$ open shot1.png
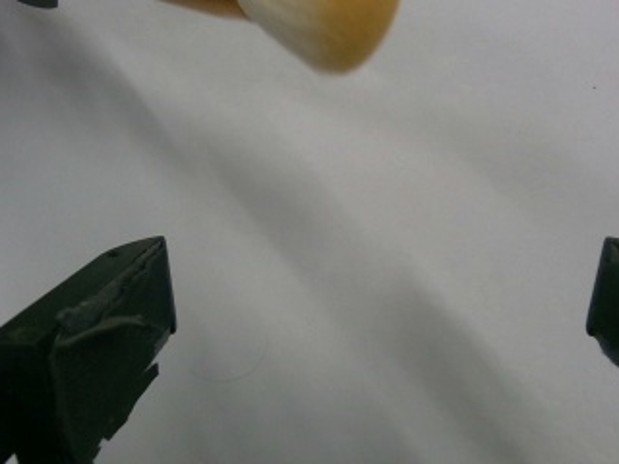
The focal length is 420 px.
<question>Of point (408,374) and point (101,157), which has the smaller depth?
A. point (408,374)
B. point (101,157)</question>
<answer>A</answer>
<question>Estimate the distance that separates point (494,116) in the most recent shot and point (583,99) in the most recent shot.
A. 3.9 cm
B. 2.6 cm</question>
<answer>A</answer>
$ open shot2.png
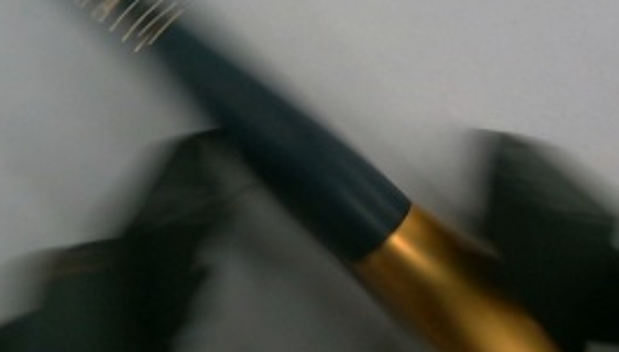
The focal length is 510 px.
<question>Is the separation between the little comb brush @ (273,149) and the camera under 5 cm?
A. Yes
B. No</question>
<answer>B</answer>
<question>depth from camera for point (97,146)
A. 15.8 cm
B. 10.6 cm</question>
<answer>B</answer>
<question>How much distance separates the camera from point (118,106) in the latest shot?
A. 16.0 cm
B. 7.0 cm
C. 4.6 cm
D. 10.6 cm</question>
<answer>D</answer>
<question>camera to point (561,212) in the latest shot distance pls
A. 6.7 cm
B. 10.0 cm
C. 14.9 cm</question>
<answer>A</answer>
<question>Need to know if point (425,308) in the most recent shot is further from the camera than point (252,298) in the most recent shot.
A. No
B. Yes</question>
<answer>A</answer>
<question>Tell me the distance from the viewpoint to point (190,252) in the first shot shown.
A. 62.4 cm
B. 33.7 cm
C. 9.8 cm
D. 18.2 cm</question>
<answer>D</answer>
